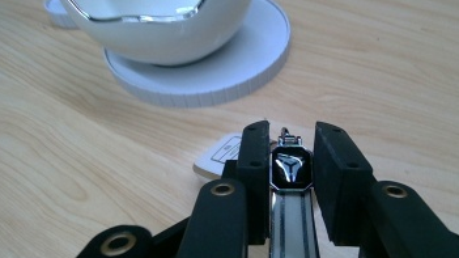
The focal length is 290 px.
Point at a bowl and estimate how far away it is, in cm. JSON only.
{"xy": [164, 21], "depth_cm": 17.0}
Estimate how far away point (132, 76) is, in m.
0.22
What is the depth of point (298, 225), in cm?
8.2
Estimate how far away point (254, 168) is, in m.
0.08
